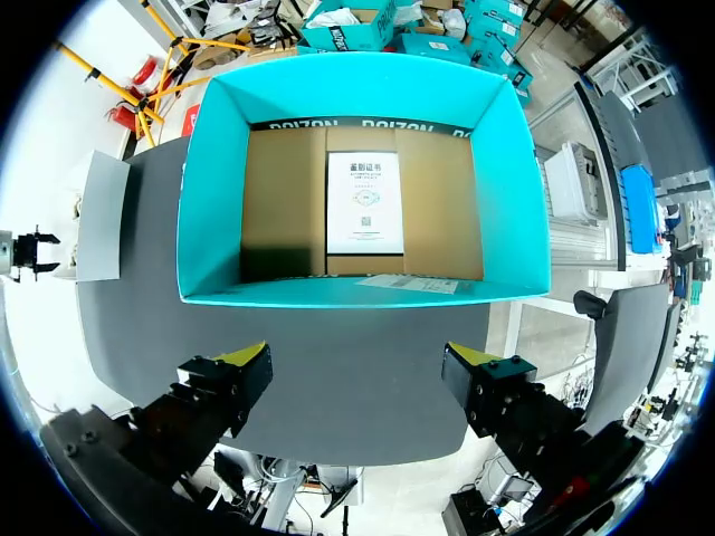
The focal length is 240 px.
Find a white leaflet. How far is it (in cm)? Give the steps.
Location: (363, 201)
Edges: (326, 203), (400, 203)
Size in pixels = 400 − 326 = 74 px
Actual size ≈ 11.2 cm
Depth = focal length × actual size ÷ size in pixels = 240 × 11.2 ÷ 74 = 36.3 cm
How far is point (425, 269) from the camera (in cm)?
34.6
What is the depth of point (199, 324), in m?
0.35
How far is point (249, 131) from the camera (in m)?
0.33
